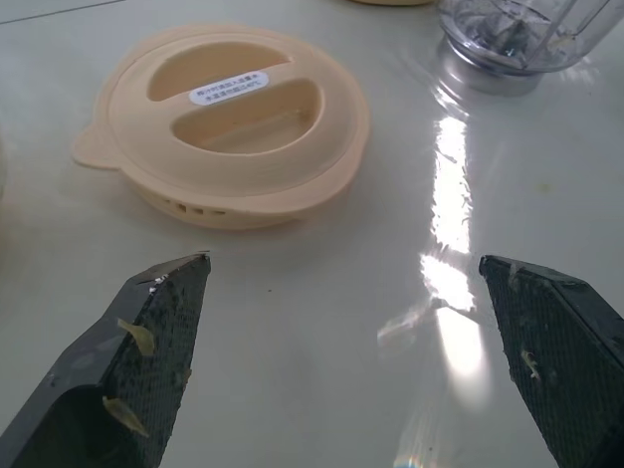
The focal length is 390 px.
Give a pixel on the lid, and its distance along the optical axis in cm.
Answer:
(230, 121), 18.9 cm

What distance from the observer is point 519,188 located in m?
0.22

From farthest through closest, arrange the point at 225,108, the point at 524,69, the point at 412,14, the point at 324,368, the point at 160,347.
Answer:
1. the point at 412,14
2. the point at 524,69
3. the point at 225,108
4. the point at 324,368
5. the point at 160,347

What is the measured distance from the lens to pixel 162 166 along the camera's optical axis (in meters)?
0.16

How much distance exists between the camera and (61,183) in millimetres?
184

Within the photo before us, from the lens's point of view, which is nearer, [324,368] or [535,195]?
[324,368]

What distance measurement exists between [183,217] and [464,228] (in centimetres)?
13.8

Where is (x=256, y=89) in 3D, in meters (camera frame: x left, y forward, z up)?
(0.027, 0.191, 0.071)

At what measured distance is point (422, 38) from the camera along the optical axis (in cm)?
29.6

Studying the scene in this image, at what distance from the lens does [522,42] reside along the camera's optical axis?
238 millimetres

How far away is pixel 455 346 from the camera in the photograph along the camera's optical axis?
0.542 feet

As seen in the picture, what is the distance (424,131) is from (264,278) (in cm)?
14.0

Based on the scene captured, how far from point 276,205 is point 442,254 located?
8.6 centimetres

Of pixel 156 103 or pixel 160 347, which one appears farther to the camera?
pixel 156 103

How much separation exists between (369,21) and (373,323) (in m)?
0.24

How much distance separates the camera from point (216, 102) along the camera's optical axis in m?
0.18

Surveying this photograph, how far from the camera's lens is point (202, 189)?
16.1 cm

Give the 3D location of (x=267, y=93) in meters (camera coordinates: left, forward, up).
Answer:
(0.022, 0.194, 0.070)
